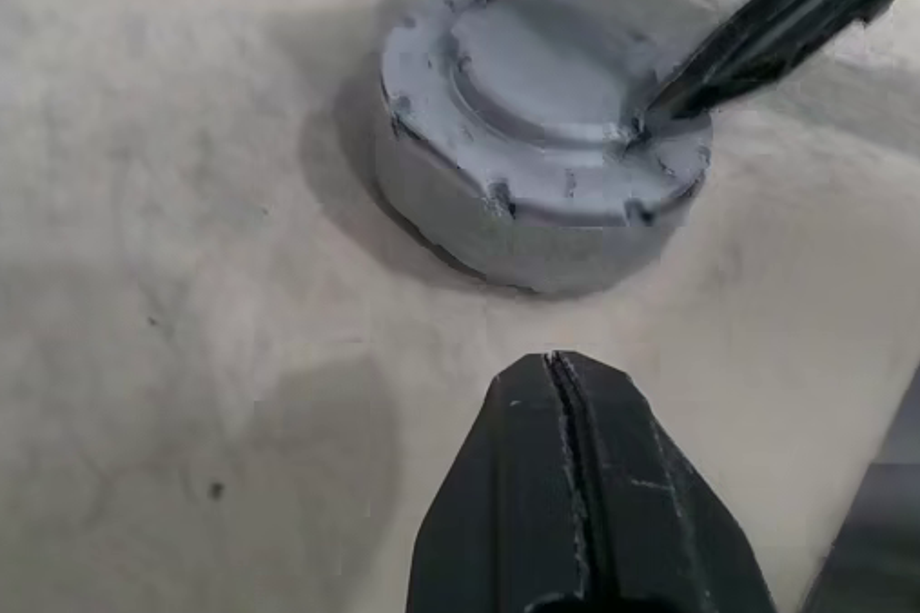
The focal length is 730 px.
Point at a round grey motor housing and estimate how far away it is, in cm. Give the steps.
Position in the image: (512, 158)
Edges: (382, 76), (687, 212)
Span in pixels = √((687 − 382)² + (212 − 76)²) = 334 px
True span ≈ 8.4 cm
Depth = focal length × true span / span in pixels = 730 × 8.4 / 334 = 18.4 cm
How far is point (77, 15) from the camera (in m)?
0.226
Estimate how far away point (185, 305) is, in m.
0.170
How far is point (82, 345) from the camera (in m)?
0.159
